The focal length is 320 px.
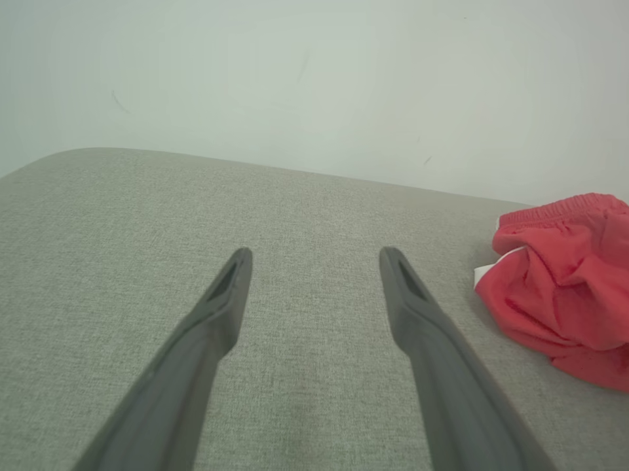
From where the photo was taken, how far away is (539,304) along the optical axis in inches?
8.85

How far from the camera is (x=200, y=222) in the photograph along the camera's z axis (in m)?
0.298

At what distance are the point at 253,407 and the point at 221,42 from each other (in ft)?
1.854

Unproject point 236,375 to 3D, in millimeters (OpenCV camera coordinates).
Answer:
(-46, 83, 184)

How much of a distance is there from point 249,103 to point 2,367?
1.710 feet

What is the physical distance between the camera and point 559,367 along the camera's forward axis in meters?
0.221

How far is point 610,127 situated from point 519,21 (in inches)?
11.62

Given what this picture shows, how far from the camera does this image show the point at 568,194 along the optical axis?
2.234ft

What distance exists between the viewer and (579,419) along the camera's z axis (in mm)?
196

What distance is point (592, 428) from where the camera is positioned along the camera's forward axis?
0.192 m

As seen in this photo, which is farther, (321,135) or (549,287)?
(321,135)

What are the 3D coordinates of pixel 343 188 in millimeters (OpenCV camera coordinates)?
(38, -62, 422)

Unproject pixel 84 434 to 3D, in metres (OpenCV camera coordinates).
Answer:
(-0.116, 0.100, 0.149)

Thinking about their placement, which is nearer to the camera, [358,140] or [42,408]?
[42,408]

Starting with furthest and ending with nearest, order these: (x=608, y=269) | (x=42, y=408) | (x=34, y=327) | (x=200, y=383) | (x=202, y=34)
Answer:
(x=202, y=34) → (x=608, y=269) → (x=34, y=327) → (x=42, y=408) → (x=200, y=383)

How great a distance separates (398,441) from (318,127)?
53.9cm

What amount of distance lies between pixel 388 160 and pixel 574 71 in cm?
36.4

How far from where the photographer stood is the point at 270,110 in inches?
23.09

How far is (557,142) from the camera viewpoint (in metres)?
0.628

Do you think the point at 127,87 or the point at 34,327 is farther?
the point at 127,87

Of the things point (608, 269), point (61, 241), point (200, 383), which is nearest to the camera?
point (200, 383)

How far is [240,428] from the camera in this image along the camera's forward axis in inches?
6.42

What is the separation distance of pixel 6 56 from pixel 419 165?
0.772m
